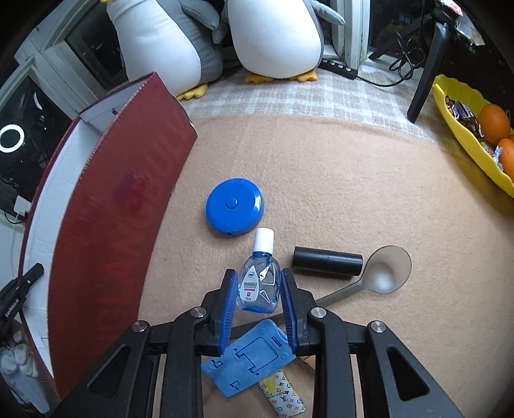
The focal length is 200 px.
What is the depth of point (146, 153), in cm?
14.8
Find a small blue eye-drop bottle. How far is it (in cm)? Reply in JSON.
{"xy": [258, 276], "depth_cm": 11.8}
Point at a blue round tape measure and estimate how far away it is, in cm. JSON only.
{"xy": [234, 205], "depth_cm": 16.1}
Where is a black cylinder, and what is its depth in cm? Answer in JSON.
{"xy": [328, 260], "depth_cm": 13.2}
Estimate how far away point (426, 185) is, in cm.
14.4
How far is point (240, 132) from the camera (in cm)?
20.6
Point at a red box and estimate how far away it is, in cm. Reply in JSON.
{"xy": [105, 225], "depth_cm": 12.0}
